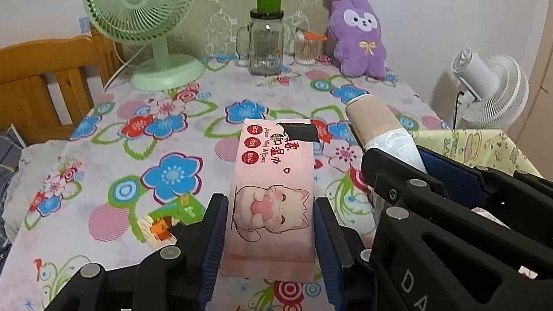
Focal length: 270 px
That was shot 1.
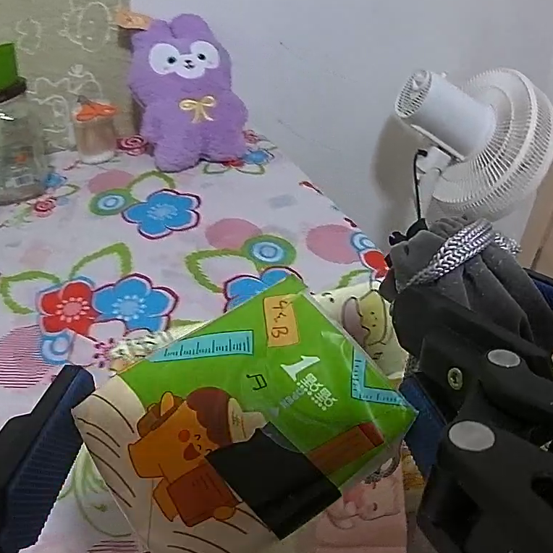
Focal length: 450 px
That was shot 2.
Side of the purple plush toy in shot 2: left.
